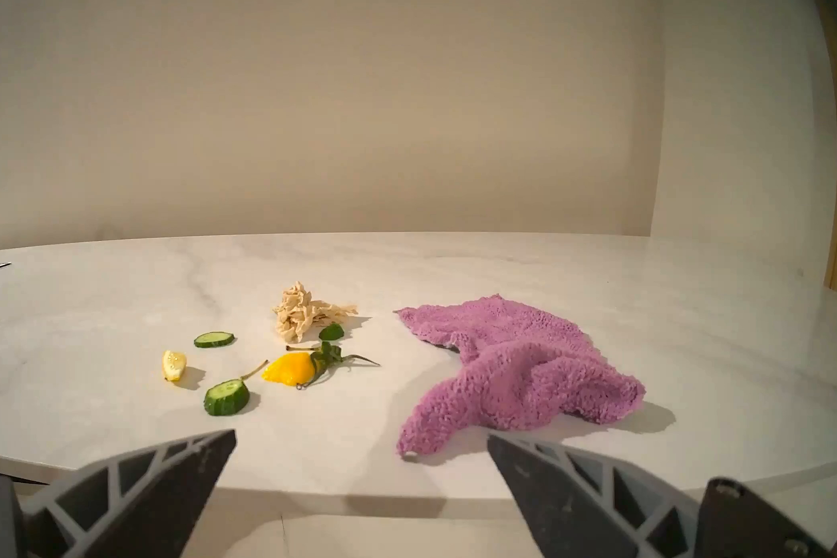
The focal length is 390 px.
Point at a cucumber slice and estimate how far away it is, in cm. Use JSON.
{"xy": [214, 339], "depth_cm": 30.3}
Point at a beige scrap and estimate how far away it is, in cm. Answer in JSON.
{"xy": [299, 311], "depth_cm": 31.2}
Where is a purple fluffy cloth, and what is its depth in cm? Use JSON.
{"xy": [530, 366], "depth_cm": 19.9}
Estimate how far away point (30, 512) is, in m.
0.055
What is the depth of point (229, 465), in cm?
17.1
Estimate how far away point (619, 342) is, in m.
0.294
